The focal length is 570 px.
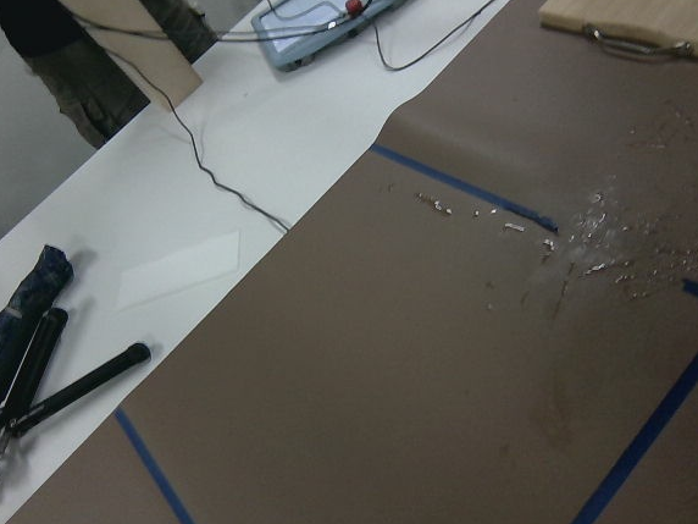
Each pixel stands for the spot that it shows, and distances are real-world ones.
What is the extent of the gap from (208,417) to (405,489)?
8.31 inches

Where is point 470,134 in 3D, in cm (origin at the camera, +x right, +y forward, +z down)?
(12.8, 59.4, -13.3)

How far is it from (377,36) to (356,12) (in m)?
0.05

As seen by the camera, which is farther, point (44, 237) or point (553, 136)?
point (44, 237)

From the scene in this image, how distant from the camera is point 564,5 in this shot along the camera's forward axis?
619 millimetres

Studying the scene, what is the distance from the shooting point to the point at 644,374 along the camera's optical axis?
39.8 centimetres

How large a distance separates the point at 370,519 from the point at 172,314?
46.3 cm

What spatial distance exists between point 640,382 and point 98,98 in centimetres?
134.5

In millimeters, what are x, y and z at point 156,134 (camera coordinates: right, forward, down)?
(-365, 1092, -242)

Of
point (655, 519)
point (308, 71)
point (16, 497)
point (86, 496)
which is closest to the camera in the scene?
point (655, 519)

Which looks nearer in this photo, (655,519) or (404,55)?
(655,519)

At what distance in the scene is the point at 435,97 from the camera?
648 millimetres

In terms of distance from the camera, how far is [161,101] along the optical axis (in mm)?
1106

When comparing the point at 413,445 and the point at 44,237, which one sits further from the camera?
the point at 44,237

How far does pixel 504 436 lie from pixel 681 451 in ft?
0.38

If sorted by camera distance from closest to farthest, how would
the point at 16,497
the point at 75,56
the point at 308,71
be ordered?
the point at 16,497, the point at 308,71, the point at 75,56

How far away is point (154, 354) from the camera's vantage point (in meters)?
0.76

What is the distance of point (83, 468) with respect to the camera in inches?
22.41

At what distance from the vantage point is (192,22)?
143.6 cm

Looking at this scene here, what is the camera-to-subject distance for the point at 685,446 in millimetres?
363

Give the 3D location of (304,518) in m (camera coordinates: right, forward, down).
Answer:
(-0.035, 0.446, 0.202)

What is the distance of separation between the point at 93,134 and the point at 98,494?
111.9 centimetres

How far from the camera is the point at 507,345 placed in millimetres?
454
